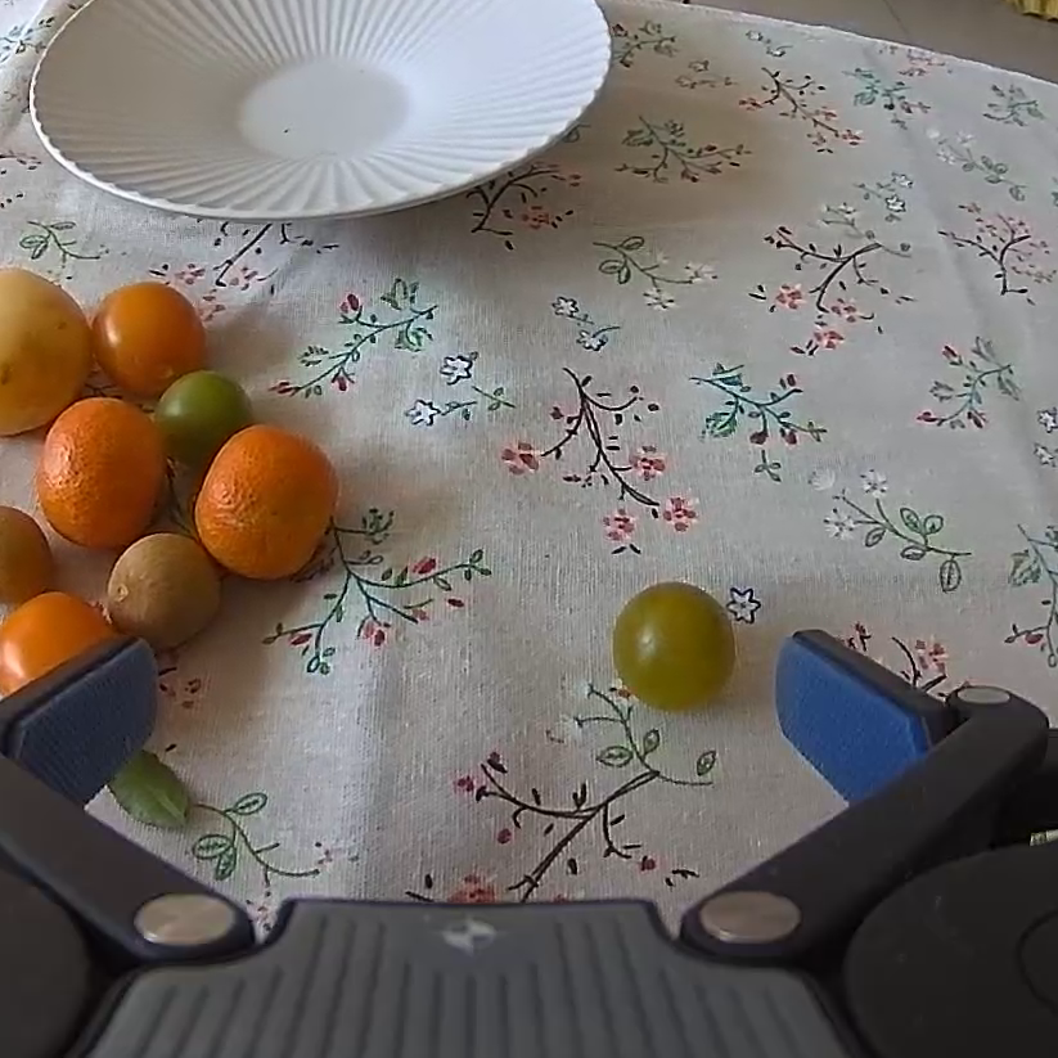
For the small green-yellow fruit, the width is 3 cm.
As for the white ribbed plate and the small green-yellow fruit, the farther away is the white ribbed plate.
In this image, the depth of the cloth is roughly 29 cm.
